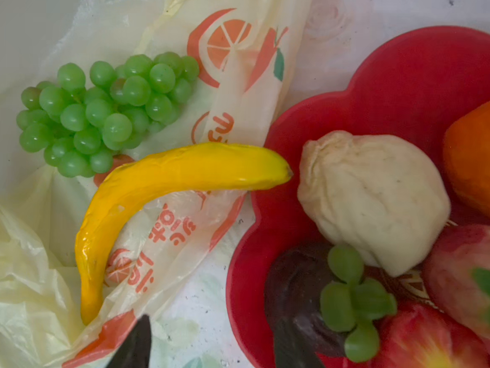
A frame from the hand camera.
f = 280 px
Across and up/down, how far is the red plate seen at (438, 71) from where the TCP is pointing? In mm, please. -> right by 134mm, up by 63mm
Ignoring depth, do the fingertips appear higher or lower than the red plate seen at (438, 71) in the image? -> lower
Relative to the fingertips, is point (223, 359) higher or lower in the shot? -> lower
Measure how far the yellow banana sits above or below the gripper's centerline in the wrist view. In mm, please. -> up by 21mm
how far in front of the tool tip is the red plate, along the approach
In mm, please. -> 109mm
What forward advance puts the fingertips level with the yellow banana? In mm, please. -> 78mm
